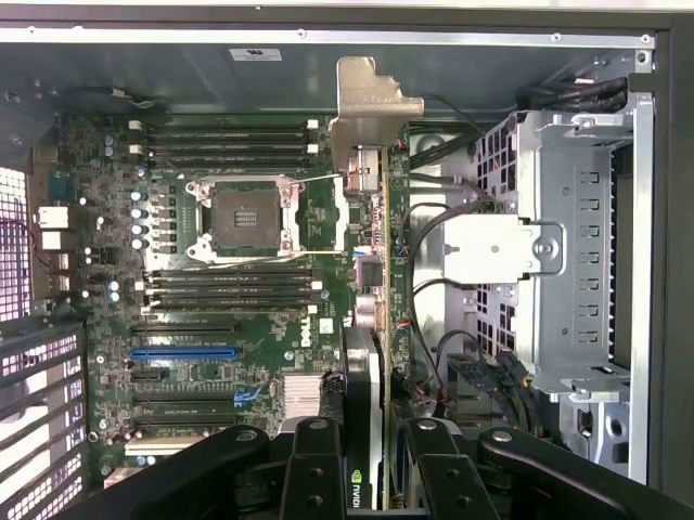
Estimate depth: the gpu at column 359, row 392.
134 mm
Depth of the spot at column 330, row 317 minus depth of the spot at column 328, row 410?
249 mm
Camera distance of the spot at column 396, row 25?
224 mm
